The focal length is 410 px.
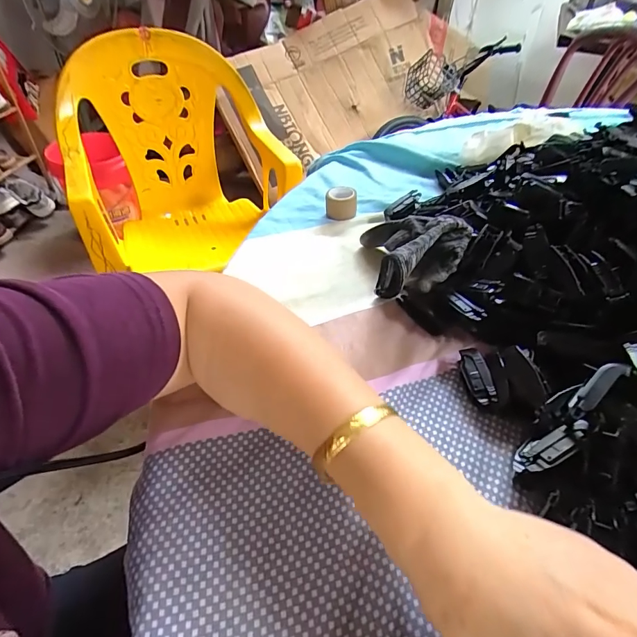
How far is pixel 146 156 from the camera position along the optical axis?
1.32 m

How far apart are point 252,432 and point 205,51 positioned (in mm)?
1308

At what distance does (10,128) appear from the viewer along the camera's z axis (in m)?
2.01

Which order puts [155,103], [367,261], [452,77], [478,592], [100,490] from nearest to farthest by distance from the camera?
[478,592] → [367,261] → [100,490] → [155,103] → [452,77]

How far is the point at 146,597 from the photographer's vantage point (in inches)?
8.35

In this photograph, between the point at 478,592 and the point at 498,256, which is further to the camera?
the point at 498,256

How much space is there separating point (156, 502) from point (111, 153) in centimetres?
168.6

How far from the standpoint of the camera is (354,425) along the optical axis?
0.20 m

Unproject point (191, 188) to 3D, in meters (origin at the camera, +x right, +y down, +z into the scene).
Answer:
(-0.430, -0.440, 1.382)

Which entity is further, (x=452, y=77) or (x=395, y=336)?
(x=452, y=77)

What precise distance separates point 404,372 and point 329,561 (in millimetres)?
137

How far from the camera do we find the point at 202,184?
138.3cm

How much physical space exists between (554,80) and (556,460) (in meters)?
1.68

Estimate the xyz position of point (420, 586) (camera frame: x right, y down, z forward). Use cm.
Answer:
(4.3, 11.2, 17.0)

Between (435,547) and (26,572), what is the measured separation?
22.6cm

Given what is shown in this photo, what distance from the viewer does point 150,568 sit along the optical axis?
0.723ft

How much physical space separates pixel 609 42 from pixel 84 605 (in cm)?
180.4

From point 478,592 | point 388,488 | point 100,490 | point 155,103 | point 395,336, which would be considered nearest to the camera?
point 478,592

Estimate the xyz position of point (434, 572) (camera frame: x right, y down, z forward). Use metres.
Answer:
(0.048, 0.105, 0.169)

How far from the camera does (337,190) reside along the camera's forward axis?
46.9cm

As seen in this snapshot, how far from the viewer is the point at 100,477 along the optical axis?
42.02 inches

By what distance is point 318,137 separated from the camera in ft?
7.30

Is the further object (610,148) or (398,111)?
(398,111)
